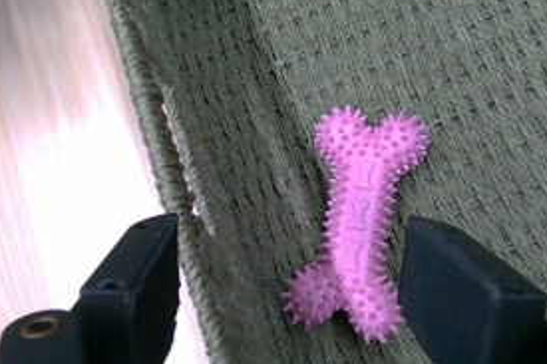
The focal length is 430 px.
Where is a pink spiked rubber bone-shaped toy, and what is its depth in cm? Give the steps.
Location: (370, 154)
Edge pixels: (343, 309), (368, 126)
Span in pixels = sqrt((368 - 343)**2 + (309 - 126)**2) = 185 px
Real span ~ 9.2 cm
Depth = focal length * real span / span in pixels = 430 * 9.2 / 185 = 21.4 cm
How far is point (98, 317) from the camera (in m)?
0.069
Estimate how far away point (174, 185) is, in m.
0.138
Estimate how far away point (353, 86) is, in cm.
25.7
